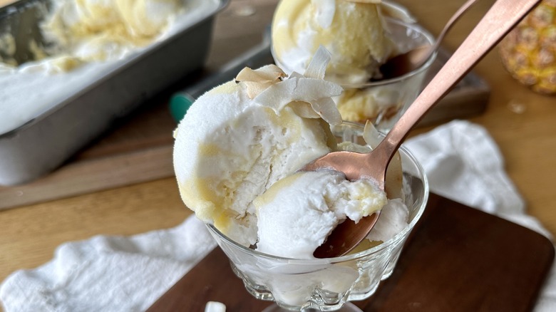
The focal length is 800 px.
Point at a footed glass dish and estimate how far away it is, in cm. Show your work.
Location: (327, 272)
Endpoints: (256, 298), (428, 195)
Apparent span = √((428 − 256)² + (298 − 195)²) = 200 px
Real span ≈ 8.7 cm
Depth = focal length × real span ÷ apparent span = 800 × 8.7 ÷ 200 = 34.8 cm
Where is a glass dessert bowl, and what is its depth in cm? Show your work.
Location: (384, 91)
Endpoints: (344, 120), (433, 37)
Apparent span = √((433 − 344)² + (120 − 37)²) = 122 px
Real span ≈ 6.8 cm
Depth = focal length × real span ÷ apparent span = 800 × 6.8 ÷ 122 = 44.6 cm
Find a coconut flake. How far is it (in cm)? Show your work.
Location: (259, 78)
Endpoints: (236, 80), (284, 73)
Apparent span = √((284 − 236)² + (80 − 73)²) = 49 px
Real span ≈ 2.1 cm
Depth = focal length × real span ÷ apparent span = 800 × 2.1 ÷ 49 = 34.3 cm
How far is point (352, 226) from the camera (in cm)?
33.6
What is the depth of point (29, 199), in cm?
50.3
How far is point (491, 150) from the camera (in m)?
0.531
